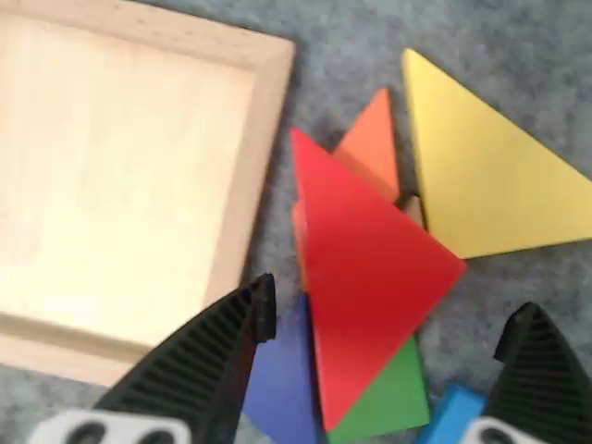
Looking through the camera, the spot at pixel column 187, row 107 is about 14.6 centimeters away.
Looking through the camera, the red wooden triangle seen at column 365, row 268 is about 12.8 centimeters away.
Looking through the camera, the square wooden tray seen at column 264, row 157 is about 13.9 centimeters away.
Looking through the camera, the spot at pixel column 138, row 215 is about 15.0 centimeters away.
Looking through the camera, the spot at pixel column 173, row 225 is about 15.0 centimeters away.
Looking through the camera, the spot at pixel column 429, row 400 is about 15.2 centimeters away.
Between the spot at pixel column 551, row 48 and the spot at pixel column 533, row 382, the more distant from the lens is the spot at pixel column 551, row 48.
